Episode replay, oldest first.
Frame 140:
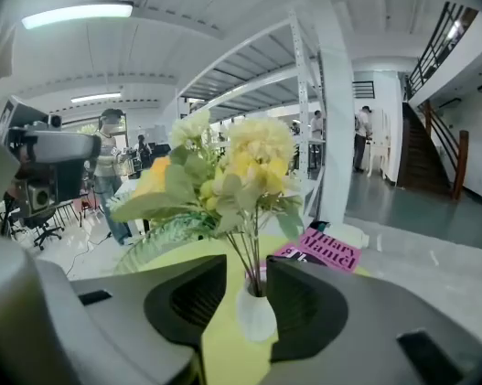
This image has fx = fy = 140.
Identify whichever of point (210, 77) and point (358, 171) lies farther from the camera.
Point (358, 171).
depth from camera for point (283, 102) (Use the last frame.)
130 cm.
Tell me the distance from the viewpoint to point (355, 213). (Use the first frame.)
131 cm.
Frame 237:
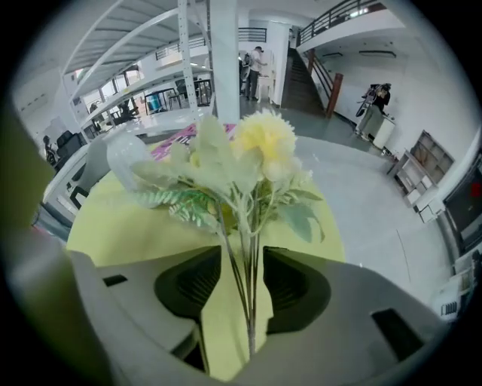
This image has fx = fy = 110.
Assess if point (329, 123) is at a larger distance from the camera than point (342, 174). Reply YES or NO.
YES.
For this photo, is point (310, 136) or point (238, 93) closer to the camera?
Point (238, 93).
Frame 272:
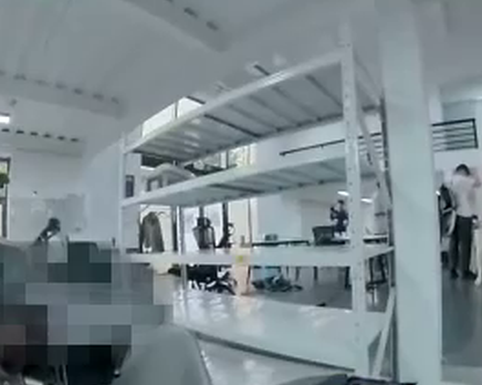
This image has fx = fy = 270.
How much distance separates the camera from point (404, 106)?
128 cm.
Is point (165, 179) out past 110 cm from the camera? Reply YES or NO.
YES.
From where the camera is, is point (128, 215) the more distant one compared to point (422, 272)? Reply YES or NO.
YES.
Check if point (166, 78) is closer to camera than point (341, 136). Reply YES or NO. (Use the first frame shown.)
NO.
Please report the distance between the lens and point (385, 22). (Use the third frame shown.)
140 cm.
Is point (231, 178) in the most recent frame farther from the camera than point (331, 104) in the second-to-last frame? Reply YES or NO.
NO.
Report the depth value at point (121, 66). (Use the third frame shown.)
303 cm.
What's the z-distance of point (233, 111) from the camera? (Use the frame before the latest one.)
108 cm.
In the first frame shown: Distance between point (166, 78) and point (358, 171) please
557 cm.
